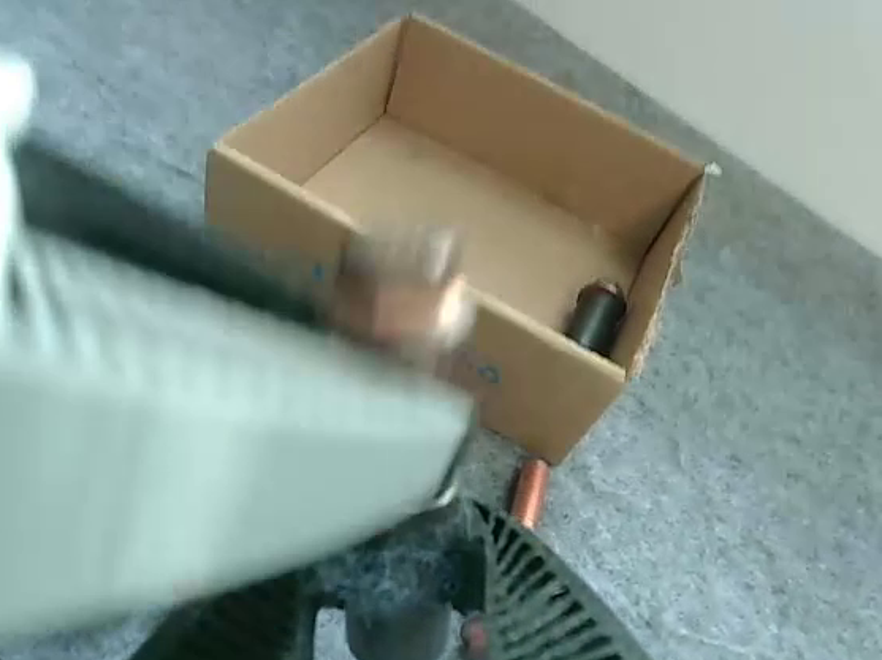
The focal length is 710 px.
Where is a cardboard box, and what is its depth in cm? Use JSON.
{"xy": [423, 130], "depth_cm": 35.8}
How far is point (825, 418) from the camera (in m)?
0.316
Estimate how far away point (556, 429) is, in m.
0.245
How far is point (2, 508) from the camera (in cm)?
5.3
